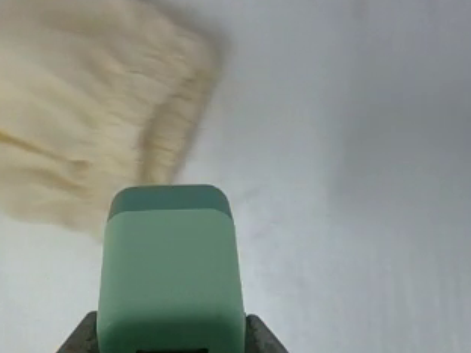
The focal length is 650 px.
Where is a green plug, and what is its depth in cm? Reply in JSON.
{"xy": [169, 305], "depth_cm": 11.4}
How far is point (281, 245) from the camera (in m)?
0.22
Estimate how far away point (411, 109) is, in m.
0.19
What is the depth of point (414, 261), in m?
0.20
